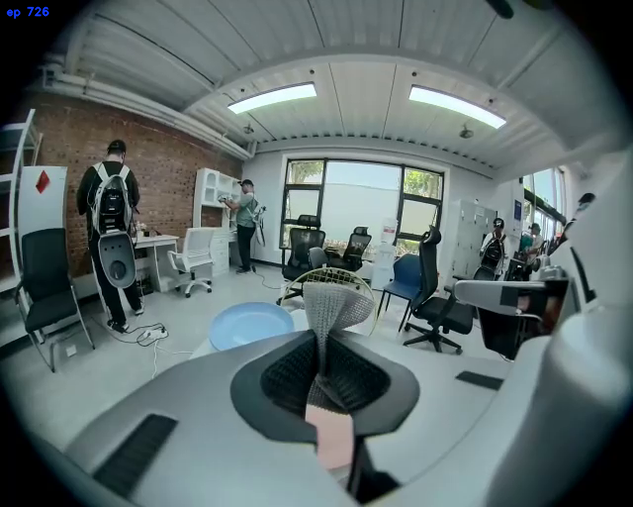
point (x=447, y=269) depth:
2.13 m
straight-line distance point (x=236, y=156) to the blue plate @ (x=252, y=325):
3.85 m
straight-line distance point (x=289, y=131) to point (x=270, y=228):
2.09 m
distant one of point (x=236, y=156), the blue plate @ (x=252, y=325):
point (x=236, y=156)
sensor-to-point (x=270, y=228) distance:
3.27 m
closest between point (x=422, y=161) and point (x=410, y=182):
point (x=422, y=161)
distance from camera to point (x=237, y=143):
2.80 m
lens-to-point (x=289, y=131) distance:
2.45 m
